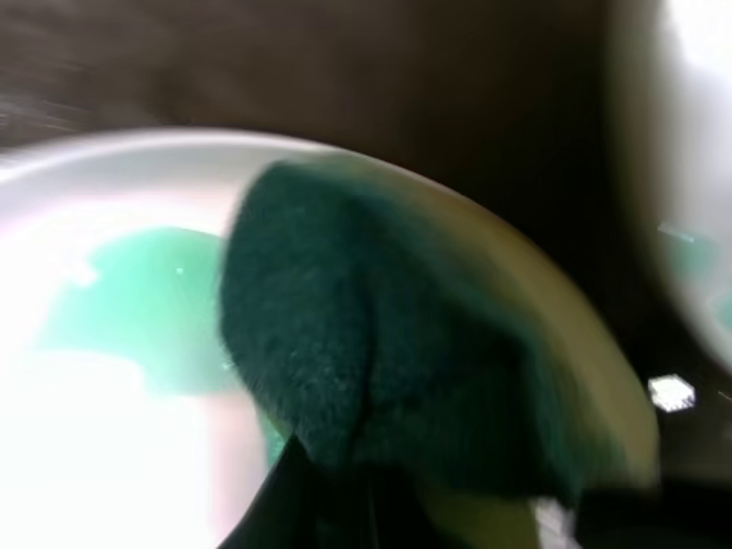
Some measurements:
The sponge located at x=371, y=366: more than 19 centimeters from the lens or not? (yes/no)
=> No
How far is the spot at pixel x=177, y=241 from me, looking through this camera? (Unit: centimeters)
=> The depth is 9.9 centimeters.
Does the spot at pixel x=600, y=93 appear closer to the camera than the spot at pixel x=708, y=382 in this picture? (yes/no)
=> Yes
